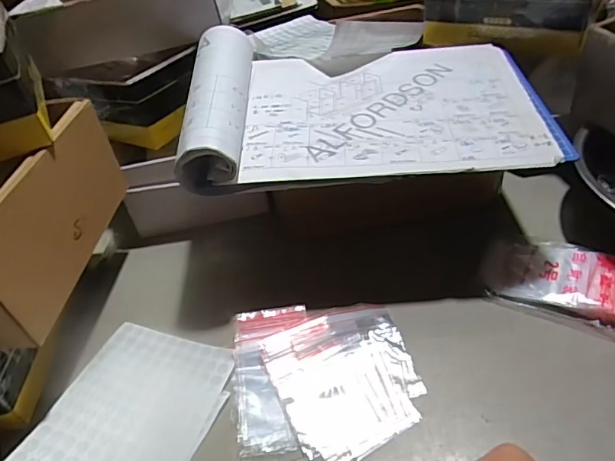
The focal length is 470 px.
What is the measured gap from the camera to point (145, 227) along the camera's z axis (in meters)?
0.545

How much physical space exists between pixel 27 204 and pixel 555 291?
43.7 centimetres

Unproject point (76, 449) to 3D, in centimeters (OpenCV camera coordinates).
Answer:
(-17.6, 16.7, 35.8)

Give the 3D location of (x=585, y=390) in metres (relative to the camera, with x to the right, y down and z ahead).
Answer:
(0.206, 0.119, 0.349)

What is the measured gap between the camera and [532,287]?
0.425m

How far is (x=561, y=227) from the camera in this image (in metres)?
0.499

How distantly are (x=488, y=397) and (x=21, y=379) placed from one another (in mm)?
372

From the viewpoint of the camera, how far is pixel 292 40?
0.643 m

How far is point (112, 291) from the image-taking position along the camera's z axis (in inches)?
19.42

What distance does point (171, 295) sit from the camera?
480 millimetres

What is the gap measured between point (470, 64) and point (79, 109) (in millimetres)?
398

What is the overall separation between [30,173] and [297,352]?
24.8 centimetres

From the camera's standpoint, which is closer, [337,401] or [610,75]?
[337,401]

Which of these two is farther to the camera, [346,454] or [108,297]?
[108,297]

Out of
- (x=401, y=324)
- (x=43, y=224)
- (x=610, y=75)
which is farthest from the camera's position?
(x=610, y=75)

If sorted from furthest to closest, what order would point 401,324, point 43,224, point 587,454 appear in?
point 401,324 > point 43,224 > point 587,454

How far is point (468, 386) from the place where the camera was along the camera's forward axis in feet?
1.207

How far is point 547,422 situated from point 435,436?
0.262 feet

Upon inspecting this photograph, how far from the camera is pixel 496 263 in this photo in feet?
1.463

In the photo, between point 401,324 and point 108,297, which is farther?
point 108,297

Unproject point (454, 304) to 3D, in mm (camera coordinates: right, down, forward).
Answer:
(136, 69, 434)

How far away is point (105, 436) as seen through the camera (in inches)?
14.41

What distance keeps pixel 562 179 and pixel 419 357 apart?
0.327 metres
